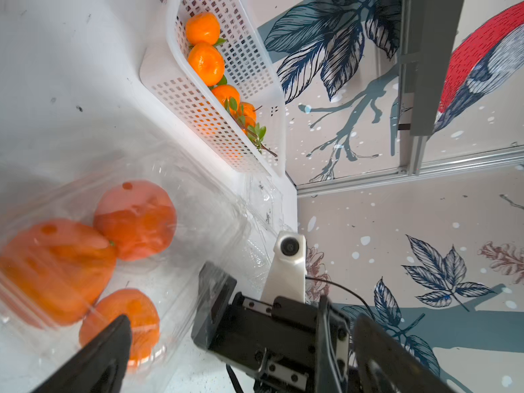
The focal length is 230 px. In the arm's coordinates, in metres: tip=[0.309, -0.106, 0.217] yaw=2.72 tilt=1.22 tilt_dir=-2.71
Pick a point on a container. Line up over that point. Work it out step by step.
Container: at (169, 77)
Where the gripper would land: (69, 304)
Gap right in the picture ≈ 0.062 m
Gap up in the picture ≈ 0.239 m
Picture right, in the arm's axes = (cos(yaw), sin(yaw)) = (cos(2.72), sin(2.72)) = (-0.912, 0.409)
Picture up, in the arm's axes = (-sin(yaw), cos(yaw)) = (-0.409, -0.912)
Move = gap right × picture right + gap up × picture up = 0.062 × (-0.912, 0.409) + 0.239 × (-0.409, -0.912) = (-0.154, -0.193) m
Target = tip + move = (0.309, -0.106) + (-0.154, -0.193) = (0.155, -0.299) m
Distance to move = √((-0.154)² + (-0.193)²) = 0.247 m
Lined up to begin with (within 0.02 m)? 0.247 ≥ 0.02, so no
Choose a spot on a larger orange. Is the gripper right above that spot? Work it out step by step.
Larger orange: at (136, 216)
Where the gripper would land: (69, 304)
Gap right in the picture ≈ 0.036 m
Gap up in the picture ≈ 0.066 m
Picture right, in the arm's axes = (cos(yaw), sin(yaw)) = (cos(2.72), sin(2.72)) = (-0.912, 0.409)
Picture up, in the arm's axes = (-sin(yaw), cos(yaw)) = (-0.409, -0.912)
Move = gap right × picture right + gap up × picture up = 0.036 × (-0.912, 0.409) + 0.066 × (-0.409, -0.912) = (-0.060, -0.045) m
Target = tip + move = (0.309, -0.106) + (-0.060, -0.045) = (0.249, -0.151) m
Distance to move = √((-0.060)² + (-0.045)²) = 0.075 m
Lined up (within 0.02 m)? 0.075 ≥ 0.02, so no
